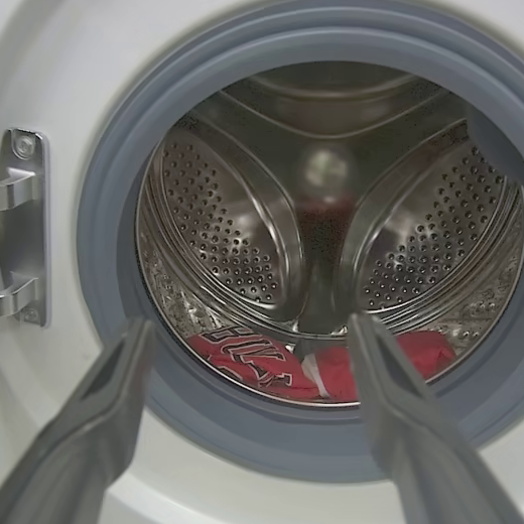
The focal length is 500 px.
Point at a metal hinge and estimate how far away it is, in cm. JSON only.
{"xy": [15, 194], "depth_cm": 31.2}
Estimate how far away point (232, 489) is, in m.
0.433
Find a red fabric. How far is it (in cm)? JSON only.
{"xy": [239, 351], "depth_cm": 56.8}
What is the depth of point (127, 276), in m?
0.383
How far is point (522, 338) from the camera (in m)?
0.344
